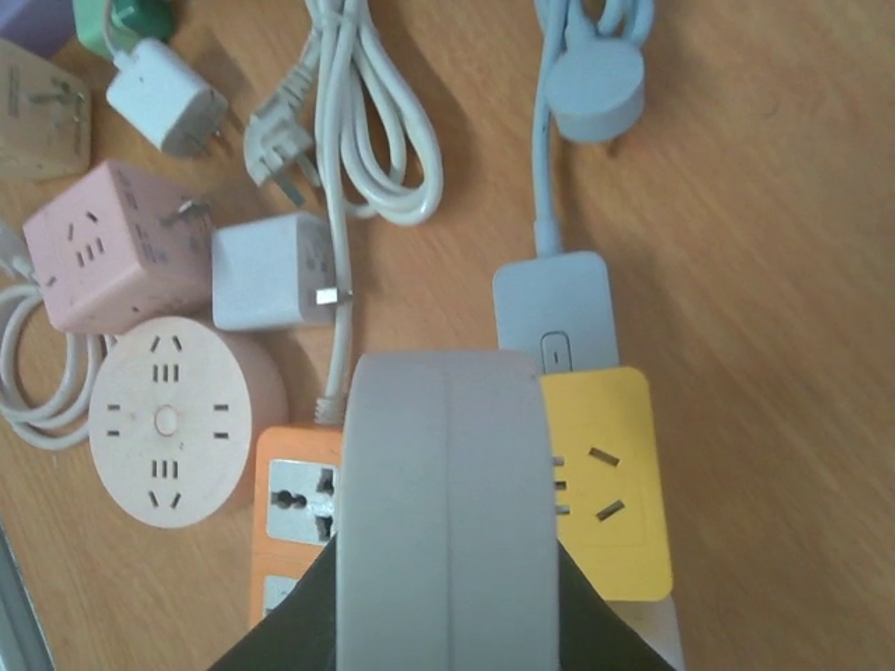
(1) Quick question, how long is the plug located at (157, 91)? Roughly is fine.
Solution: 0.06 metres
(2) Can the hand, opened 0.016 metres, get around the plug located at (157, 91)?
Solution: no
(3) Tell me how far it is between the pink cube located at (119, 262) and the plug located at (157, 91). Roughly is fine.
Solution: 0.10 metres
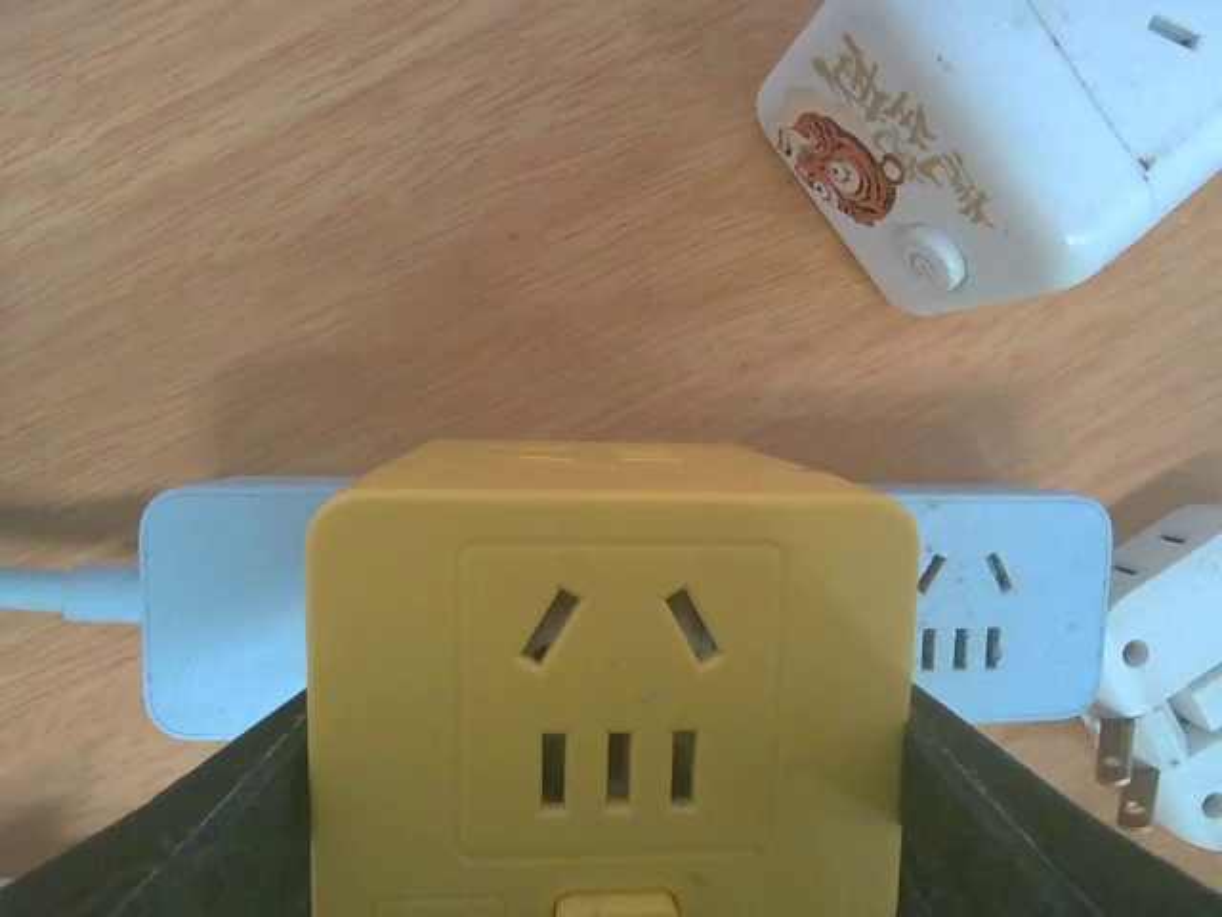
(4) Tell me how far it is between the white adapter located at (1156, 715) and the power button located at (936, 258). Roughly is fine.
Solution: 0.11 metres
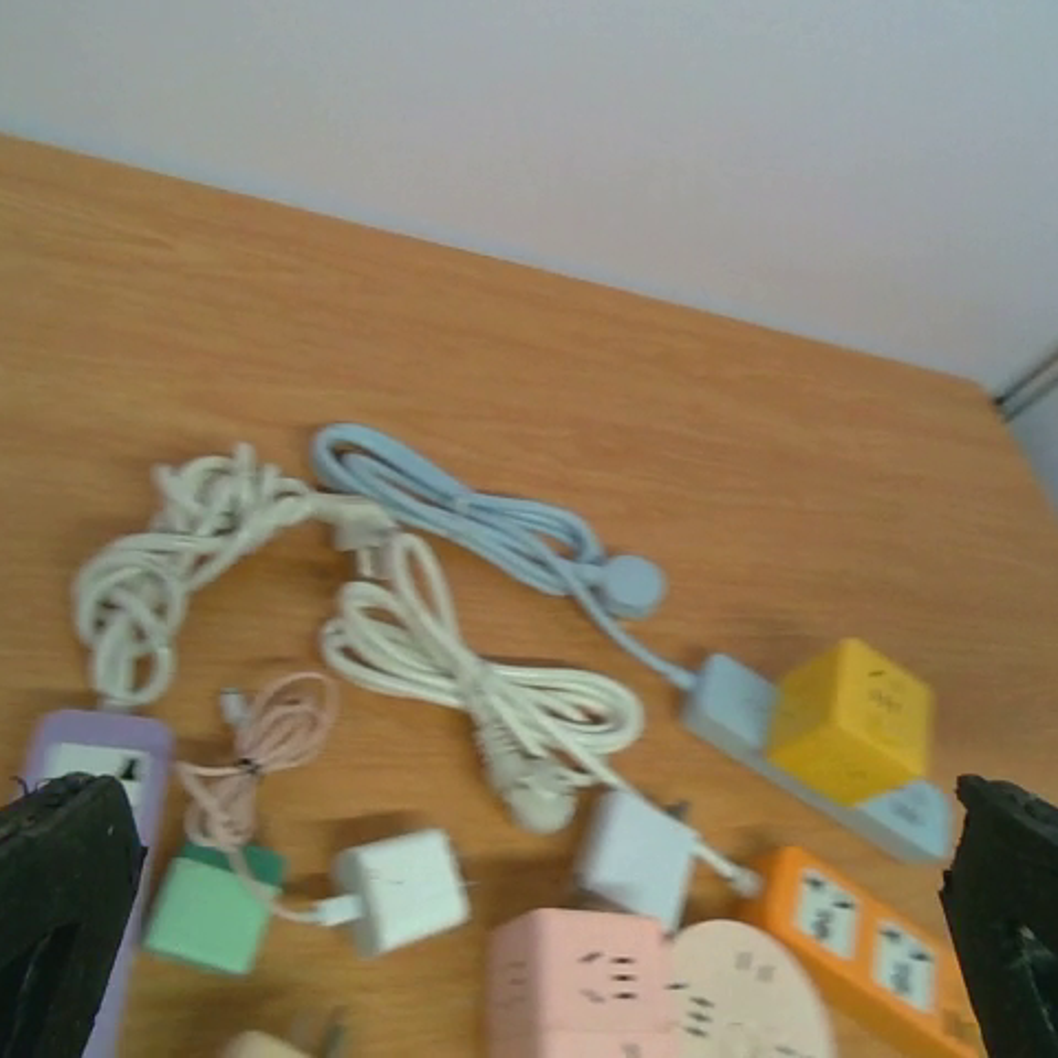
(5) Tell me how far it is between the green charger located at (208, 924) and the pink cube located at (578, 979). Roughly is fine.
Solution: 0.14 metres
